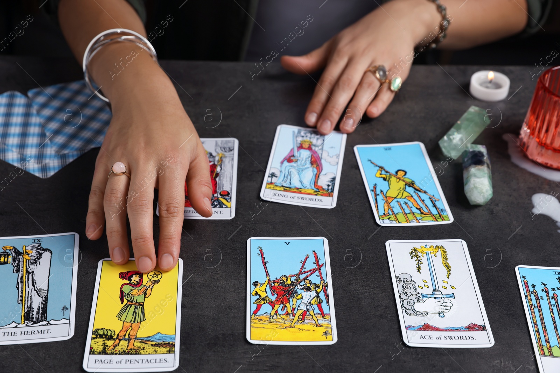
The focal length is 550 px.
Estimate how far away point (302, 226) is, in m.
0.472
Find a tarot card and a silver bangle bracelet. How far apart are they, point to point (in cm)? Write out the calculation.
Tarot card: pixel (438, 294), depth ≈ 43.1 cm
Silver bangle bracelet: pixel (108, 40), depth ≈ 56.2 cm
Difference in the image plane ≈ 37.9 cm
Depth difference = 56.2 - 43.1 = 13.1 cm
Distance = sqrt(difference in the image plane^2 + depth difference^2) = sqrt(37.9^2 + 13.1^2) = 40.1 cm
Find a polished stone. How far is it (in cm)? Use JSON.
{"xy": [477, 174], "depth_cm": 49.3}
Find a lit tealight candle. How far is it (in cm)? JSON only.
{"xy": [489, 85], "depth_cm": 59.7}
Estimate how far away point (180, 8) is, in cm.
73.4
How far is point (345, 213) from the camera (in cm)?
48.1
